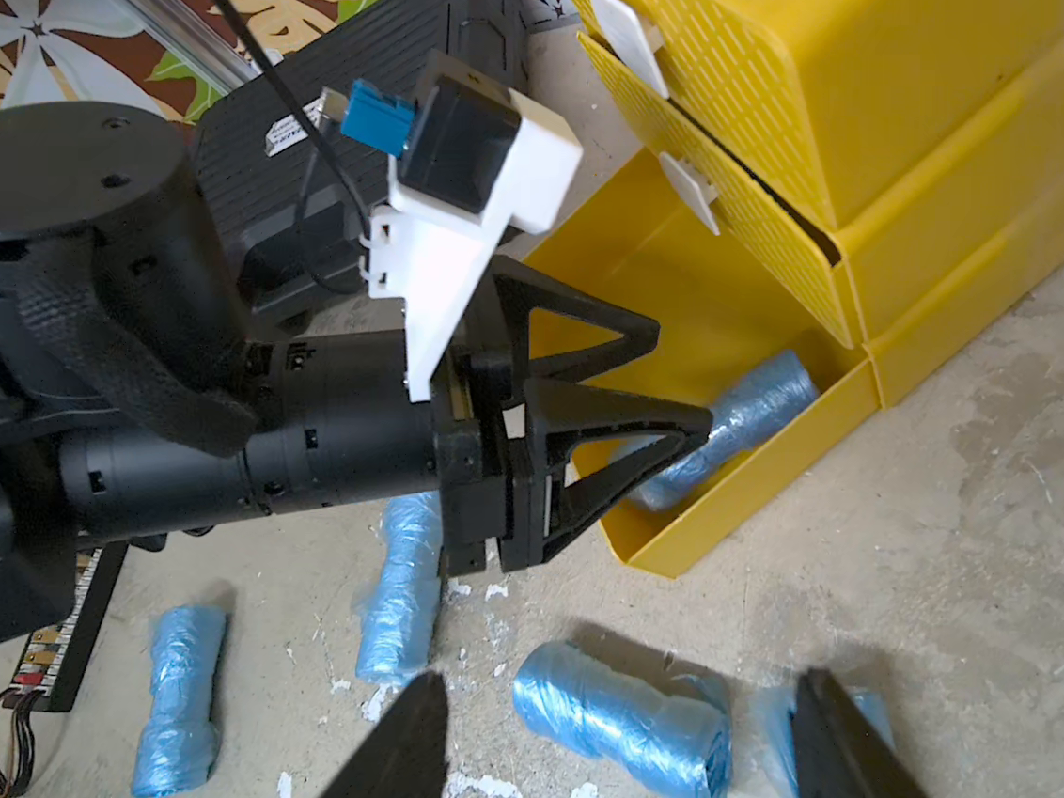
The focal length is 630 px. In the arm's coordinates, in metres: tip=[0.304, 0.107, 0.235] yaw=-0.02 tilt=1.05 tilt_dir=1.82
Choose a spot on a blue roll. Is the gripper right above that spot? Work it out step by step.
Blue roll: pixel (177, 750)
Where the gripper would land: (845, 734)
Offset right in the picture: about -0.401 m
Offset up in the picture: about -0.010 m
Picture right, in the arm's axes = (cos(yaw), sin(yaw)) = (cos(-0.02), sin(-0.02)) = (1.000, -0.020)
Picture up, in the arm's axes = (-sin(yaw), cos(yaw)) = (0.020, 1.000)
Move = offset right * picture right + offset up * picture up = -0.401 * (1.000, -0.020) + (-0.010) * (0.020, 1.000) = (-0.401, -0.002) m
Target = tip + move = (0.304, 0.107) + (-0.401, -0.002) = (-0.097, 0.105) m
Distance to move = sqrt((-0.401)^2 + (-0.002)^2) = 0.401 m
Lined up (within 0.02 m)? 0.401 >= 0.02, so no
